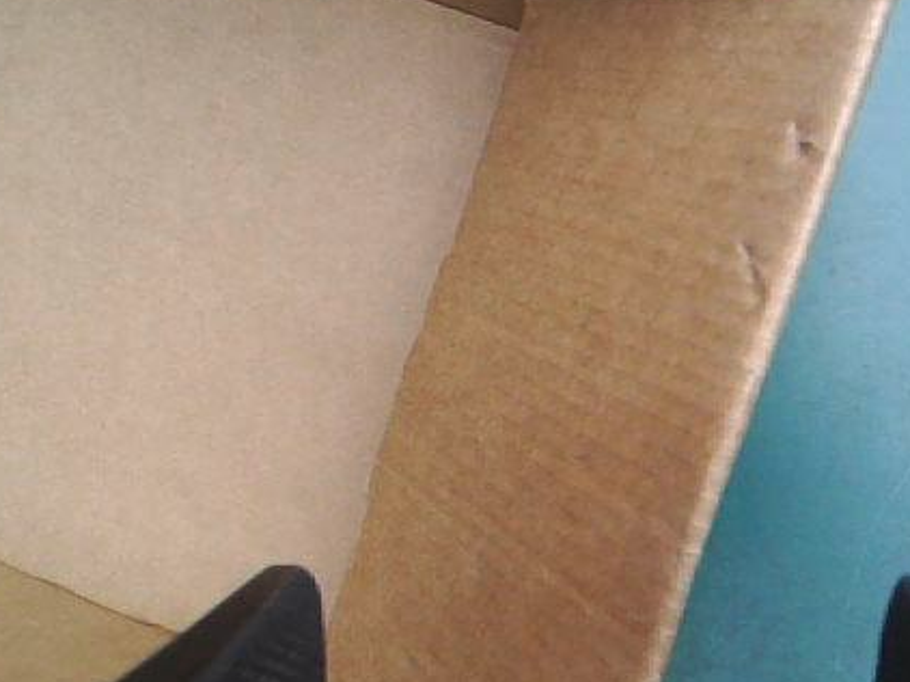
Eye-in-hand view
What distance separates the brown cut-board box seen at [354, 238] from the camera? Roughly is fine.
Approximately 27cm

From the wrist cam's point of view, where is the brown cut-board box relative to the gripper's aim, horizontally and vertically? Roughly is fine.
6cm left, 1cm up

